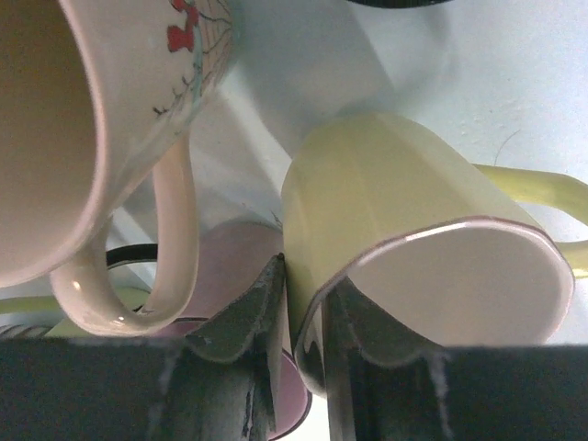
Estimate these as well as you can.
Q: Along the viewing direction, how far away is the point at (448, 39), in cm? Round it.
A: 18 cm.
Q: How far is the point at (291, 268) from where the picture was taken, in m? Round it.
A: Depth: 0.13 m.
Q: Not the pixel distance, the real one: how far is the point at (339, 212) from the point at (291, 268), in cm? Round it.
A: Just about 3 cm.
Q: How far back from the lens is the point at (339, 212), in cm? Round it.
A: I'd say 11 cm.
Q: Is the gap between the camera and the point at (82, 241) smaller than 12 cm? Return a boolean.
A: True
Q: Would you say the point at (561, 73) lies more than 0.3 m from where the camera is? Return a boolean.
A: False
